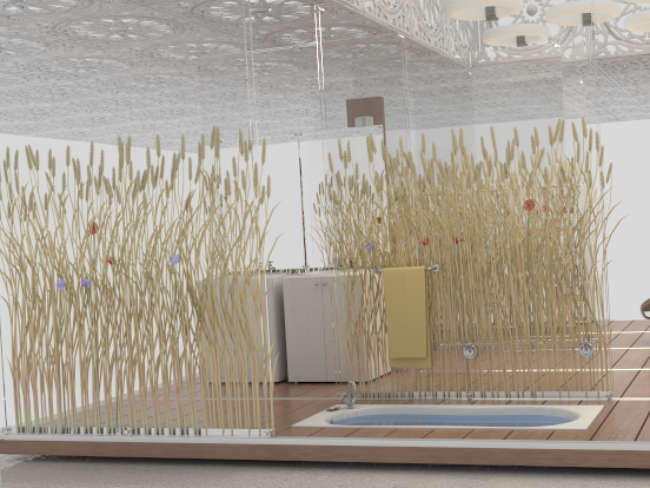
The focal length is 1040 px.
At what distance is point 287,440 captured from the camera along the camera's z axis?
5.71 m

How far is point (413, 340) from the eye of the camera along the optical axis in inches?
260

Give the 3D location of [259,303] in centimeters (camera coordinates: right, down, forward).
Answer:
(-35, 32, 573)

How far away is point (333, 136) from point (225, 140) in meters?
1.26

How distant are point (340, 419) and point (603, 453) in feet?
6.15

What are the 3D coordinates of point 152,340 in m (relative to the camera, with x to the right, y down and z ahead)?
(-0.98, 0.55, 6.00)

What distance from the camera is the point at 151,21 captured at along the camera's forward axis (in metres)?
5.94

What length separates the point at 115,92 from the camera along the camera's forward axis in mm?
6039

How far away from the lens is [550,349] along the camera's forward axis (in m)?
6.36

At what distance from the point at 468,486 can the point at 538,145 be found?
7.51 feet

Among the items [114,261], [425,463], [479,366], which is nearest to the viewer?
[425,463]

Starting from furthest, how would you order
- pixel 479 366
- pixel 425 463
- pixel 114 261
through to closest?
pixel 479 366, pixel 114 261, pixel 425 463

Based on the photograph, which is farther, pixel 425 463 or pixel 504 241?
pixel 504 241

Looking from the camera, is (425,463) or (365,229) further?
(365,229)

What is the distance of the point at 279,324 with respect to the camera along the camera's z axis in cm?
792

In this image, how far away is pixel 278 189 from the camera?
27.6 ft

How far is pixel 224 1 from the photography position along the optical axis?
5.75m

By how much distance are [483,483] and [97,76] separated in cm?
315

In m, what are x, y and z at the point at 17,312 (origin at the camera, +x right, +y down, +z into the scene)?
(-1.83, 0.41, 6.35)

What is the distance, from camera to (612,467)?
5.03 m

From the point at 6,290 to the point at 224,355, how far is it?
1.49 m

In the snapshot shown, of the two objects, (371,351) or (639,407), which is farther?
(371,351)

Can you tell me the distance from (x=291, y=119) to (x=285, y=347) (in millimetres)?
1813
